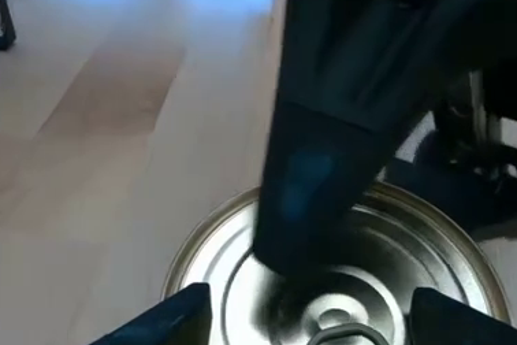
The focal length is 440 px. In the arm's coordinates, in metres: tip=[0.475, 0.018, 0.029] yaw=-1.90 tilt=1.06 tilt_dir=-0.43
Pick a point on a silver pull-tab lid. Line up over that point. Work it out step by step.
Silver pull-tab lid: at (339, 321)
Spot straight below the gripper: (306, 312)
Gap right in the image ≈ 0.008 m
Gap up in the image ≈ -0.002 m
Image right, in the arm's axes = (cos(yaw), sin(yaw)) = (cos(-1.90), sin(-1.90)) = (-0.323, -0.946)
Image up, in the arm's axes = (-sin(yaw), cos(yaw)) = (0.946, -0.323)
Move = gap right · image right + gap up · image up = 0.008 · (-0.323, -0.946) + (-0.002) · (0.946, -0.323) = (-0.004, -0.007) m
Target = tip + move = (0.475, 0.018) + (-0.004, -0.007) = (0.471, 0.011) m
Distance to move = √((-0.004)² + (-0.007)²) = 0.008 m
Lined up to begin with (within 0.02 m)? 0.008 < 0.02, so yes
